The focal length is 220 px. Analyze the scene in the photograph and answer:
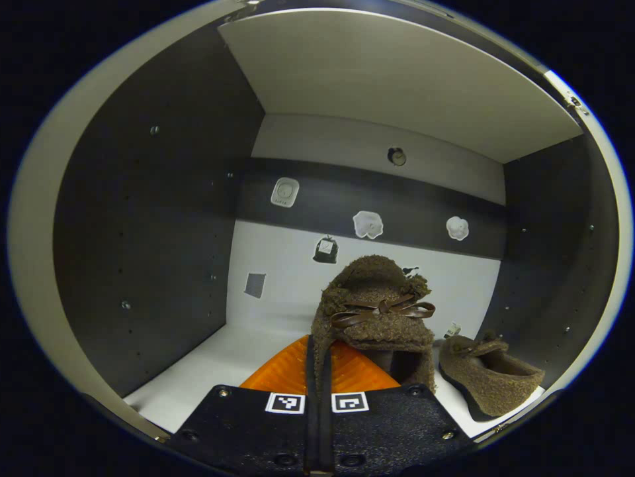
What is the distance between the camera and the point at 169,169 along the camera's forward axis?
0.148 m

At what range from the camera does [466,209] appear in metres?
0.292

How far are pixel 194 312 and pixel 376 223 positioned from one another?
293 mm

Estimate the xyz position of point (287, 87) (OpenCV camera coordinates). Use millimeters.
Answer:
(-46, -259, 239)

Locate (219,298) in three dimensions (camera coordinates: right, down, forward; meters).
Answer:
(-0.158, 0.109, 0.302)

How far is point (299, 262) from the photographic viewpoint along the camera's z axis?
0.316 meters

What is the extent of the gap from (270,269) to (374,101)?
1.111 ft

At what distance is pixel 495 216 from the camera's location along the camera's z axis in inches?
11.29

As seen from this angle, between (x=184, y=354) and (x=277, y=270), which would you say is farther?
(x=277, y=270)

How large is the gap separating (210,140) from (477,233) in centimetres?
42.7

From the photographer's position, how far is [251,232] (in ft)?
1.045

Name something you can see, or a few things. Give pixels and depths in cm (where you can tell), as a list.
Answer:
- fuzzy brown slipper [378, 311]
- cabinet shelf [206, 371]: 18.3 cm

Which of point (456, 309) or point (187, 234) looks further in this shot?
point (456, 309)

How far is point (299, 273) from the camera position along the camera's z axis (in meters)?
0.317

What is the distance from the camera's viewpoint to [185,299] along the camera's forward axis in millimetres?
208

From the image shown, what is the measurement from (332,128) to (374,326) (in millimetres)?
329

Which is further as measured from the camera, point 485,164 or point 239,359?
point 485,164

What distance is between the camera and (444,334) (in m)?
0.305
